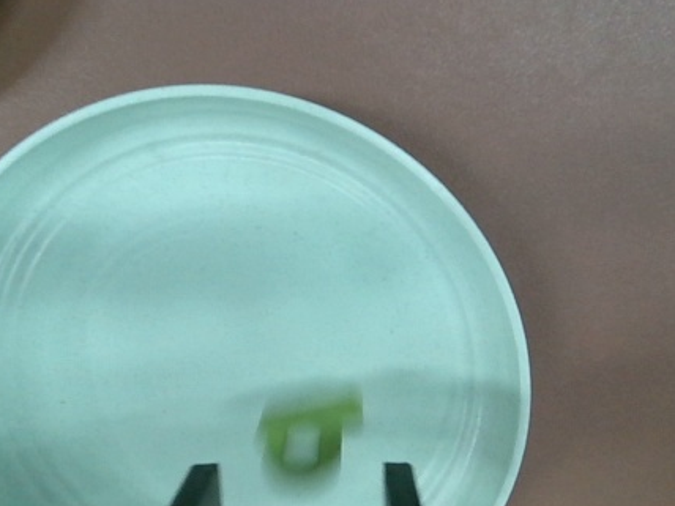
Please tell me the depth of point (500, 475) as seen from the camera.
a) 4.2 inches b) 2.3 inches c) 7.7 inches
c
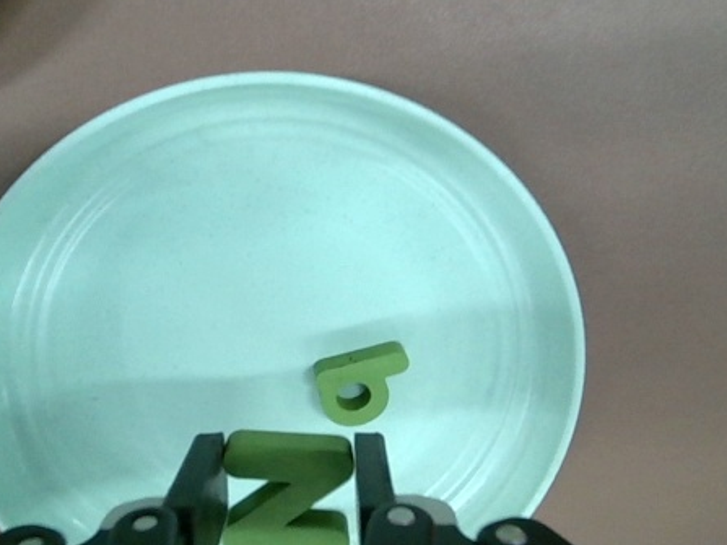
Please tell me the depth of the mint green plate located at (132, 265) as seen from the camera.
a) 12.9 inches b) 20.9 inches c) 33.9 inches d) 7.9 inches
d
